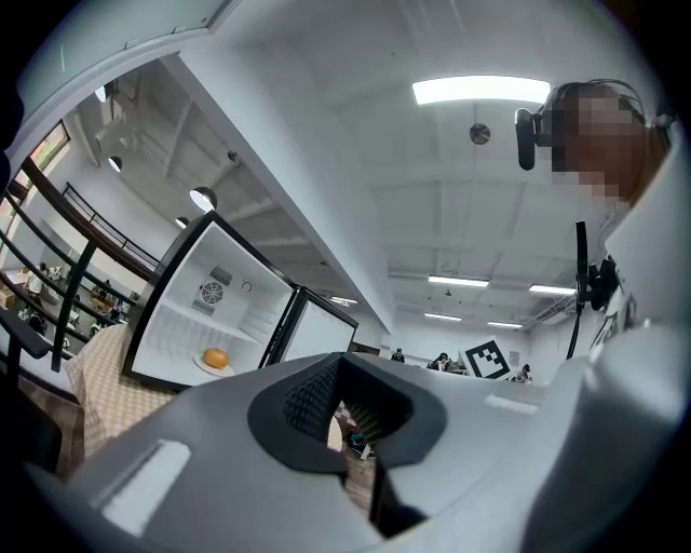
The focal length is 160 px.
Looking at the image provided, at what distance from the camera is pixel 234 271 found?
22.83 inches

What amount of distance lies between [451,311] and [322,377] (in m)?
6.762

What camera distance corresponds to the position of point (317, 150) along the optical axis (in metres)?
1.740

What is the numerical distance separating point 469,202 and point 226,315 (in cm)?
344.8

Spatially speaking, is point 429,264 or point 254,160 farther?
point 429,264

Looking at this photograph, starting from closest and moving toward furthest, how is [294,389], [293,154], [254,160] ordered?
1. [294,389]
2. [254,160]
3. [293,154]

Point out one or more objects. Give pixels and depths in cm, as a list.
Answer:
- bun [216, 358]: 45.0 cm

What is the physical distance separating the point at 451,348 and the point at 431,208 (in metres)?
5.187

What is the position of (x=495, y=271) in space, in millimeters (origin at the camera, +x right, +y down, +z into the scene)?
(3822, -83, 3242)

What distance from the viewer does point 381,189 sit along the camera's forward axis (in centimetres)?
269.7

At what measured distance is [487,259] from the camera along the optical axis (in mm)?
3074

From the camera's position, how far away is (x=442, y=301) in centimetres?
512.4

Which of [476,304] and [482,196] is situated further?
[476,304]

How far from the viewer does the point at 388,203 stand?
2.910 meters

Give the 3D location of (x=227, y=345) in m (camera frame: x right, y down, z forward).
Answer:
(-0.493, 0.298, 0.571)

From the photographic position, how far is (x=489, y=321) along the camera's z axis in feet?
16.262

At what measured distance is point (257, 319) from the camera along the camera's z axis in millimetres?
601

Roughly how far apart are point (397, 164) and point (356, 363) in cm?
290.2
